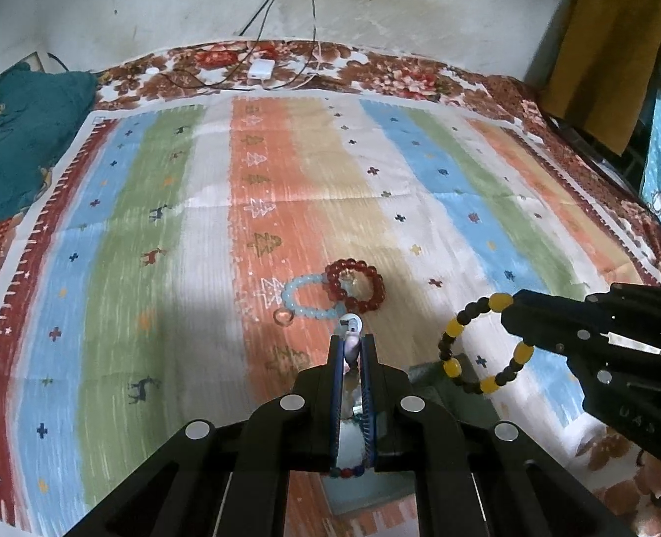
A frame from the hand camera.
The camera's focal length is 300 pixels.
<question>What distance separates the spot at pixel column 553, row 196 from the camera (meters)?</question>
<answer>About 0.59 meters.</answer>
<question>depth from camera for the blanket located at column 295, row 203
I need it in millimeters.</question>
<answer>About 415 millimeters.</answer>
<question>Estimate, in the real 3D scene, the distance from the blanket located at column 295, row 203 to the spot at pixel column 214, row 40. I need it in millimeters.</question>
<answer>About 838 millimeters.</answer>
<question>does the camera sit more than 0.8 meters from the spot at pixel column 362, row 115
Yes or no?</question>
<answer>No.</answer>
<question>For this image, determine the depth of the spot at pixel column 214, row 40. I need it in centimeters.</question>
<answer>About 76 centimeters.</answer>
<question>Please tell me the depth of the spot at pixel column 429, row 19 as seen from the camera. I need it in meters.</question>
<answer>About 0.81 meters.</answer>
